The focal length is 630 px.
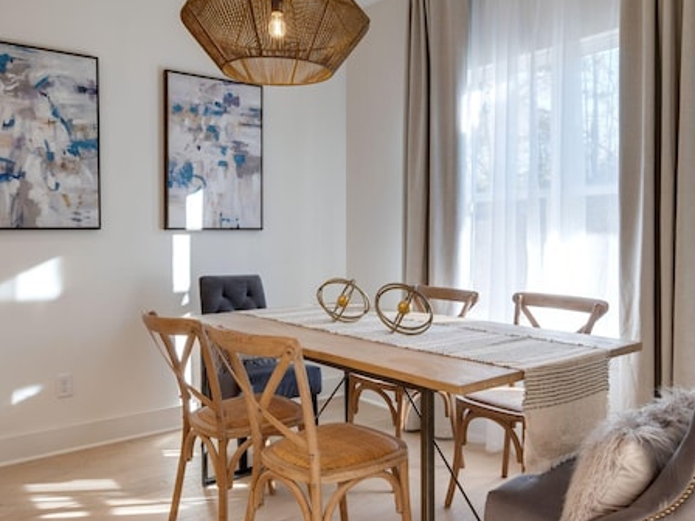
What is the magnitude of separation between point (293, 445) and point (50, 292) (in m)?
1.99

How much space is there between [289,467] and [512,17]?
2564 millimetres

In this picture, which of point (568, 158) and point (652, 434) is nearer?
point (652, 434)

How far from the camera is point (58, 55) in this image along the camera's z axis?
3329mm

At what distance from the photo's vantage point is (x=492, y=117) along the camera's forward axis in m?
3.42

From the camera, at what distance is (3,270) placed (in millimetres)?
3240

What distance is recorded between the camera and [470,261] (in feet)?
11.8

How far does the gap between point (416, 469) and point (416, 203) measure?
1501 millimetres

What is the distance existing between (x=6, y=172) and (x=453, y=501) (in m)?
2.64

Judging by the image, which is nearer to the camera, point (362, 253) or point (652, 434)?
point (652, 434)

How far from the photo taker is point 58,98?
3.34 m

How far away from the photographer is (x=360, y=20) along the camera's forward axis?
7.22 feet

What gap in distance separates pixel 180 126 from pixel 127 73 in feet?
1.31

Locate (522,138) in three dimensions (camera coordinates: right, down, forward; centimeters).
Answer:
(91, -64, 325)

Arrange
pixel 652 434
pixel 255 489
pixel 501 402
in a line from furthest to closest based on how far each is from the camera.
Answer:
pixel 501 402, pixel 255 489, pixel 652 434

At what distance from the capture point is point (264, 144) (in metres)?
4.12

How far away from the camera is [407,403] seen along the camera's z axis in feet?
11.4

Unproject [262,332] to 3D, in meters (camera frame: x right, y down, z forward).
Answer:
(-0.32, 0.27, 2.43)

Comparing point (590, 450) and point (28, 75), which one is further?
point (28, 75)

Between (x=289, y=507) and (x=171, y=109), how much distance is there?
230 centimetres

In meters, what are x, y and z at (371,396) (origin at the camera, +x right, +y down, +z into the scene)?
(0.17, 0.94, 4.40)

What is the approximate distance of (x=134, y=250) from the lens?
3.65m

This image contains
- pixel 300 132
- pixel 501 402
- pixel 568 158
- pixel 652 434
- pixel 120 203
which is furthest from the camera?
pixel 300 132
